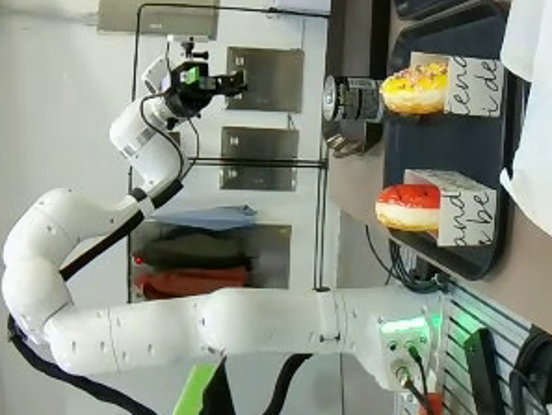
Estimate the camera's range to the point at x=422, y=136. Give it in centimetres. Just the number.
74.6
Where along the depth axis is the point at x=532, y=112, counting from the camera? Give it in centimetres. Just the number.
47.3
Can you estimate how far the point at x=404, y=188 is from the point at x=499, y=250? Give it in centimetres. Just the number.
10.9
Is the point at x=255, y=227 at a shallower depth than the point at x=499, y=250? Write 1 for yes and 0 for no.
0
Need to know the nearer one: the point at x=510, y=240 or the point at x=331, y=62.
point at x=510, y=240
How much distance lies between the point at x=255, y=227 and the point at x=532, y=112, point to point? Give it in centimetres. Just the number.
268.3
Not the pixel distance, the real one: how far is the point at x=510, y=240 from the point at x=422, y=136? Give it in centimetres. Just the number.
22.0
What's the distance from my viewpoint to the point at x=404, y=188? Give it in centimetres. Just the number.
62.7
